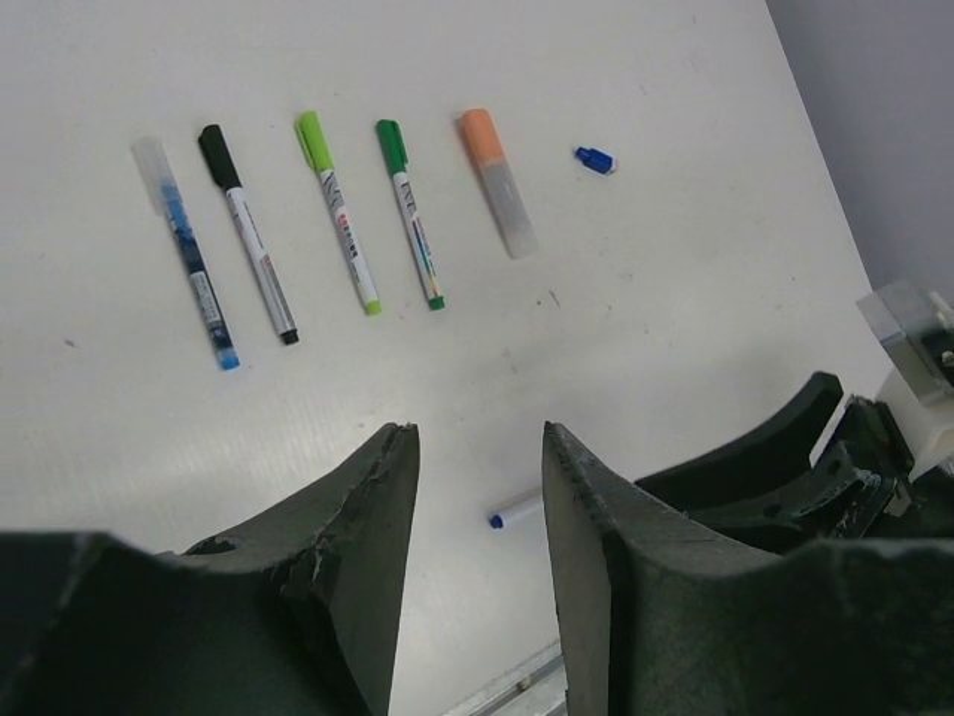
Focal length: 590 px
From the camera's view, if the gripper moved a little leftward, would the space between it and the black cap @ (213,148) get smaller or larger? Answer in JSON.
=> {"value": "smaller"}
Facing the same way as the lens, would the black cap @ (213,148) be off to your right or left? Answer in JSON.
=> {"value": "left"}
